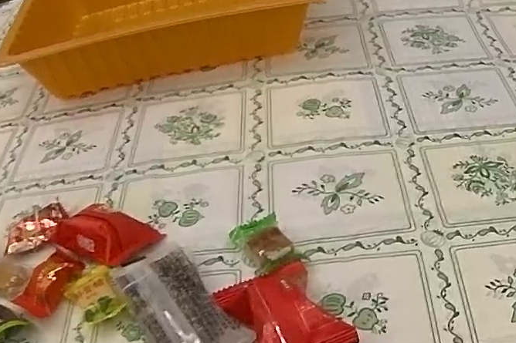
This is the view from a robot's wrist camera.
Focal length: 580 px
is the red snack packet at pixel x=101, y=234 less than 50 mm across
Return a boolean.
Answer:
True
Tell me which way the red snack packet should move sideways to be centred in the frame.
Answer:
Right
